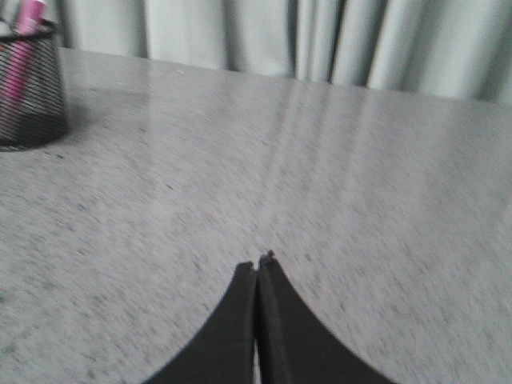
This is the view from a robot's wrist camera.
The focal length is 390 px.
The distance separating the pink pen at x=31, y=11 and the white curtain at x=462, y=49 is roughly 0.546 meters.
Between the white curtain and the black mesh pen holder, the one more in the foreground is the black mesh pen holder.
